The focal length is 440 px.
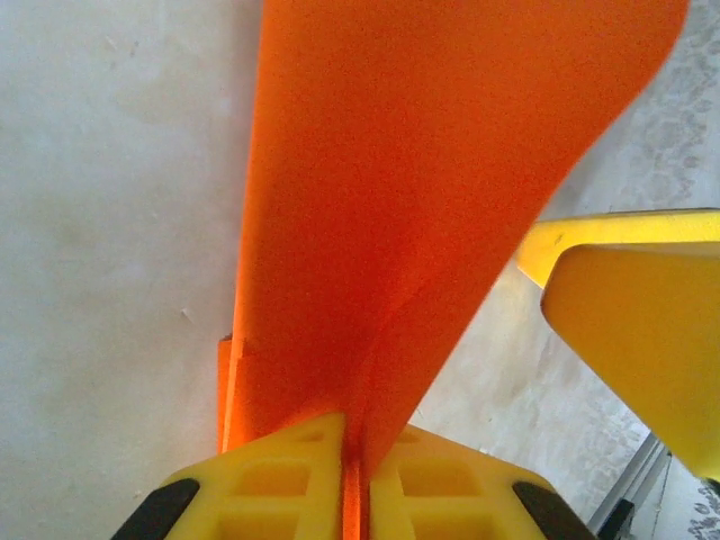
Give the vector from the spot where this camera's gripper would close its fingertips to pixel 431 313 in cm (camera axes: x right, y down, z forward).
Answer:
(1.6, -2.6, 0.1)

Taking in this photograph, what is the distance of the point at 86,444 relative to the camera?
6.8cm

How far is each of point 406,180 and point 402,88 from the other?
18 millimetres

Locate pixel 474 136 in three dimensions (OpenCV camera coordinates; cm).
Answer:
(2.7, -3.0, 9.8)

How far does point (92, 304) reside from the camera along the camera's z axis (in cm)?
6.5

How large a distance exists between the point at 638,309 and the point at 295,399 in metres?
0.064

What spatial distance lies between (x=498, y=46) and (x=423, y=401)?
96 millimetres

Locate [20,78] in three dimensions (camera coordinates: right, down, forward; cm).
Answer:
(-4.1, -2.4, 5.4)

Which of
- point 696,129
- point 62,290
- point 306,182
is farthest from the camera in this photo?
point 696,129

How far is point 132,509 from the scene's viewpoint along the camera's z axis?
7.6 centimetres

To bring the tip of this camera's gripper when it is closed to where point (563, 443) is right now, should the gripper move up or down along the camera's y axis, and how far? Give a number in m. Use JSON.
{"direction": "down", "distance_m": 0.059}

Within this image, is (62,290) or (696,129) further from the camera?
(696,129)

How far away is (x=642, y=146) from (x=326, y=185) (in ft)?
0.728

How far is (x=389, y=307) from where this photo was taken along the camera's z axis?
0.322 ft

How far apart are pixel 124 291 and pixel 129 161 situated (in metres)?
0.020

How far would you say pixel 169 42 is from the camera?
65 mm

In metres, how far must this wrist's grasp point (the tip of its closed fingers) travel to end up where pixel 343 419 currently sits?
0.009

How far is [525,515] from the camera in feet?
0.182

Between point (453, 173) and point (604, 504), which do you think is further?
point (604, 504)

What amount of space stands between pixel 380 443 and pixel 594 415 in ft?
0.827

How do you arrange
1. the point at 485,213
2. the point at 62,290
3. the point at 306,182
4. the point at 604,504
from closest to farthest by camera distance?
the point at 62,290 → the point at 306,182 → the point at 485,213 → the point at 604,504

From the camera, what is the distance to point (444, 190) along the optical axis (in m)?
0.097

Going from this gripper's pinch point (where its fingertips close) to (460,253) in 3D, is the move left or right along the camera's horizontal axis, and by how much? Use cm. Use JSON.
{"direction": "right", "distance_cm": 2.4}

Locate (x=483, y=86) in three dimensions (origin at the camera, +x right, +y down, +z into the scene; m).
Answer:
(0.029, -0.041, 0.096)

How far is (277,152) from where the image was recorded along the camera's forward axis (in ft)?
0.258

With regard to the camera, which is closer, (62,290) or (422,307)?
(62,290)

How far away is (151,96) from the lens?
0.212ft
